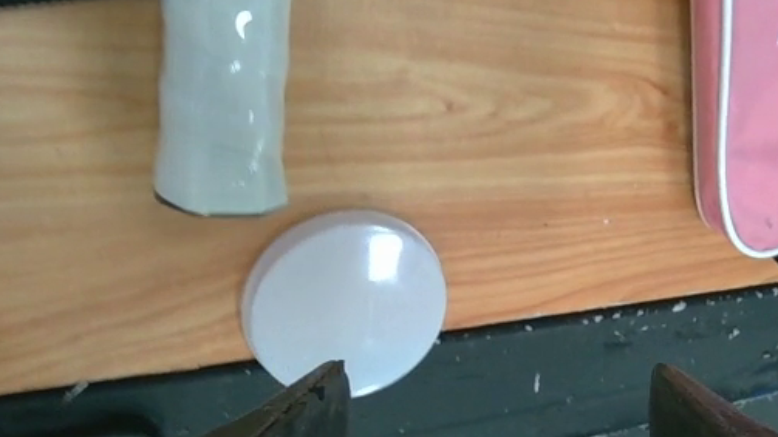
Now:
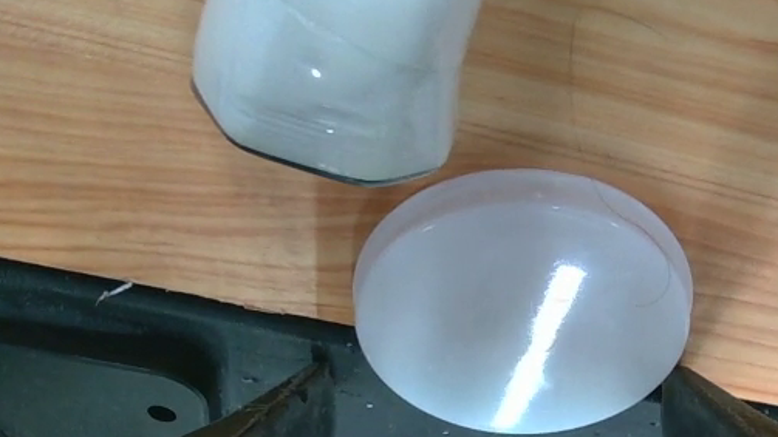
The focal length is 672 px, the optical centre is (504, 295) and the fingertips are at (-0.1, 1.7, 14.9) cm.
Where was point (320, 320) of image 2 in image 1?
[225, 362]
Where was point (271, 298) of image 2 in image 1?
[189, 357]
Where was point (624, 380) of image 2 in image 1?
[423, 327]
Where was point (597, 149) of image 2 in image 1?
[356, 192]
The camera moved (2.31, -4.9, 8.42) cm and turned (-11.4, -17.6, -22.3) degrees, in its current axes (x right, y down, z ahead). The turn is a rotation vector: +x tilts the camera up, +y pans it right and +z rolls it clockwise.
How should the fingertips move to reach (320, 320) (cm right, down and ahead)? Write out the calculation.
Same point in image 1: (225, 362)
Lens distortion: small
Corrected for the turn = (225, 362) rotated by (11.4, 17.6, 22.3) degrees = (461, 164)
Disparity in y = 164 - 320 = -156 px
Pixels from centre = 164 - 295 = -131 px
Depth = (focal length * move down - pixels from centre * move ahead) / disparity = (672 * (-4.9) - (-131) * 8.42) / (-156) = (-3292.8 - (-1103.02)) / (-156) = -2189.78 / (-156) = 14.0 cm
Right of the camera = (x - centre x) * depth / focal length = (320 - 504) * 14.0 / 672 = -3.8 cm
Down from the camera = (y - centre y) * depth / focal length = (320 - 295) * 14.0 / 672 = 0.5 cm
Offset = (right, down, depth) - fingertips = (-3.8, 0.5, 14.0) - (-0.1, 1.7, 14.9) = (-3.7, -1.2, -0.9) cm
Between the fingers? maybe
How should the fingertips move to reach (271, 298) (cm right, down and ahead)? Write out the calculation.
Same point in image 1: (189, 357)
Lens distortion: small
Corrected for the turn = (189, 357) rotated by (11.4, 17.6, 22.3) degrees = (433, 148)
Disparity in x = 433 - 271 = 162 px
Pixels from centre = 433 - 504 = -71 px
Depth = (focal length * move right - pixels from centre * move ahead) / disparity = (672 * 2.31 - (-71) * 8.42) / 162 = (1552.32 - (-597.82)) / 162 = 2150.14 / 162 = 13.3 cm
Right of the camera = (x - centre x) * depth / focal length = (271 - 504) * 13.3 / 672 = -4.6 cm
Down from the camera = (y - centre y) * depth / focal length = (298 - 295) * 13.3 / 672 = 0.1 cm
Offset = (right, down, depth) - fingertips = (-4.6, 0.1, 13.3) - (-0.1, 1.7, 14.9) = (-4.5, -1.6, -1.6) cm
Between the fingers? no
